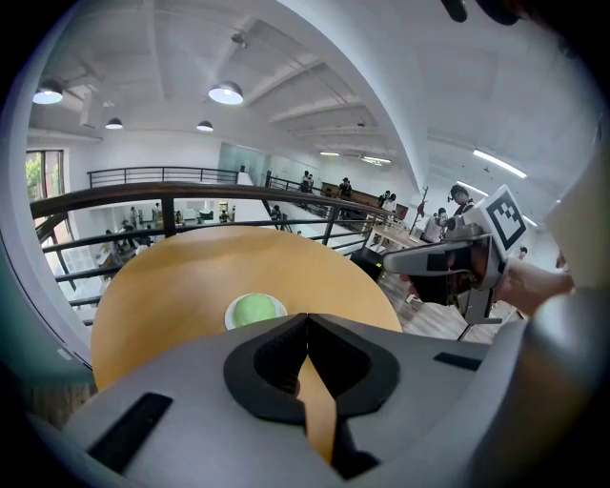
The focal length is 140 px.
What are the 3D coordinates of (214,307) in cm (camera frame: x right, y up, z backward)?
(-23.6, -17.0, -32.0)

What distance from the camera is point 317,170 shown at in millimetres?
6248

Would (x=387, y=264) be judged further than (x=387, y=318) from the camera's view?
No

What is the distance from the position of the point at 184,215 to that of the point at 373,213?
5.10 metres

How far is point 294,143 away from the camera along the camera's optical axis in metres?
5.52

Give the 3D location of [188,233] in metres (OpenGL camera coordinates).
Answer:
(-0.583, 0.046, -0.600)

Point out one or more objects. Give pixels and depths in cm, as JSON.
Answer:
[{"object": "dish", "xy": [229, 312], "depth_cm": 29.7}, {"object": "vegetable", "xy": [253, 308], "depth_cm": 30.7}]

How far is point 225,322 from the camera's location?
0.27 metres

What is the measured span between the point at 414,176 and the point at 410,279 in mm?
4391

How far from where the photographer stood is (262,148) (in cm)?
486.2

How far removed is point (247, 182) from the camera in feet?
14.40

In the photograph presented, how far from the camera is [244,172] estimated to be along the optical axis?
498.0 centimetres

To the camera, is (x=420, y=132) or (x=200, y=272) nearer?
(x=200, y=272)

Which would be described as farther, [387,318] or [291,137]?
[291,137]

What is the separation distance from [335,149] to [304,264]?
246.77 inches

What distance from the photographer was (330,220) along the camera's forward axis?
4.790ft

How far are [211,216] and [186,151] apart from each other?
2.30m

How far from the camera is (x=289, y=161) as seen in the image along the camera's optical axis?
5.71 meters
